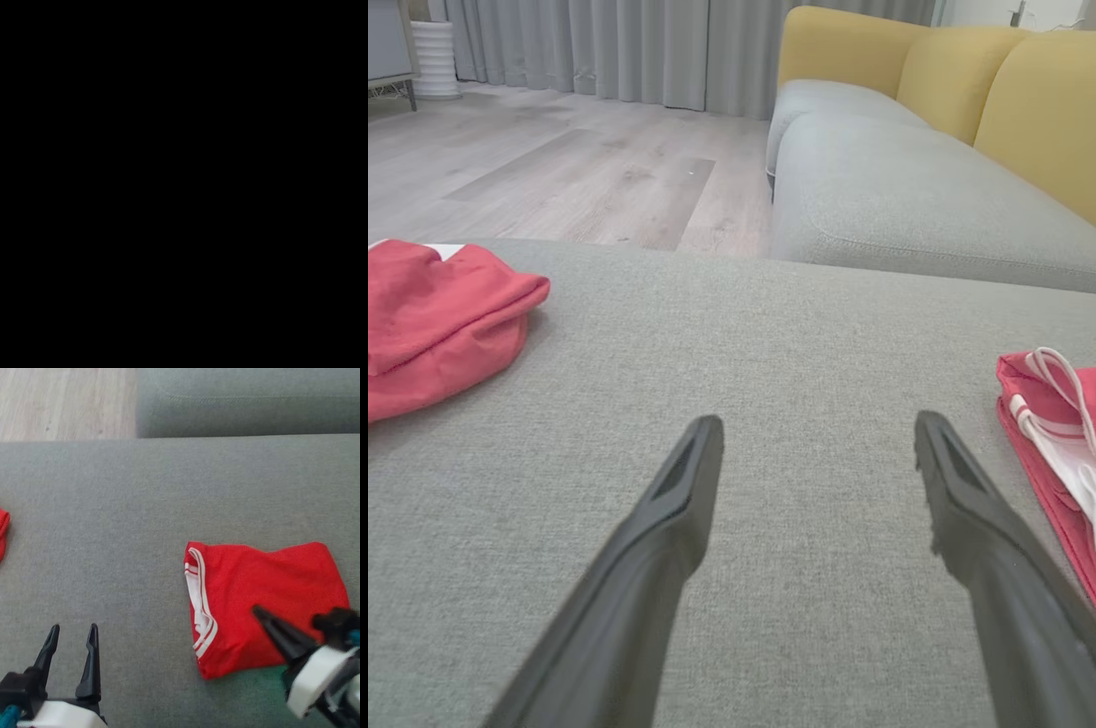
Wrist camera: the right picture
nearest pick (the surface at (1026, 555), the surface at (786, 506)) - The surface at (1026, 555).
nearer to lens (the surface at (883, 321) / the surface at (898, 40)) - The surface at (883, 321).
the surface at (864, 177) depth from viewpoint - 0.831 meters.
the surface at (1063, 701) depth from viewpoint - 0.045 meters.
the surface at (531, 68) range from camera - 3.586 meters.
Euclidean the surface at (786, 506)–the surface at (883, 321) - 0.191 meters.
